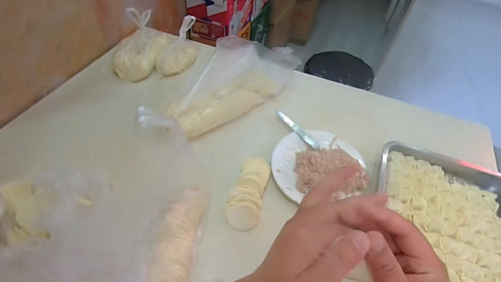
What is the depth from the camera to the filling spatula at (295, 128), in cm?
69.5
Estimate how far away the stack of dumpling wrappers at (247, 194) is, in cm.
57.6
